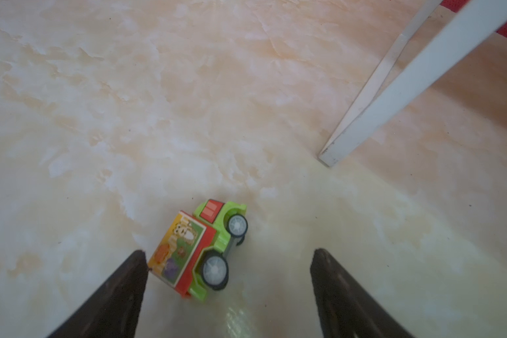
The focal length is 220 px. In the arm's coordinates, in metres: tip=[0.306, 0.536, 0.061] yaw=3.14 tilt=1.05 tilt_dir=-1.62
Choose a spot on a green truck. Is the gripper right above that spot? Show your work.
Green truck: pixel (200, 251)
Going straight down, the gripper lands at: (226, 265)
Error right in the image ≈ -0.013 m
Error up in the image ≈ 0.006 m
Image right, in the arm's axes = (cos(yaw), sin(yaw)) = (cos(3.14), sin(3.14)) = (-1.000, 0.002)
Image up, in the arm's axes = (-sin(yaw), cos(yaw)) = (-0.002, -1.000)
Move = error right · image right + error up · image up = -0.013 · (-1.000, 0.002) + 0.006 · (-0.002, -1.000) = (0.013, -0.006) m
Target = tip + move = (0.306, 0.536) + (0.013, -0.006) = (0.319, 0.530) m
Length of the move = √(0.013² + (-0.006)²) = 0.014 m
Lined up (within 0.02 m)? 0.014 < 0.02, so yes
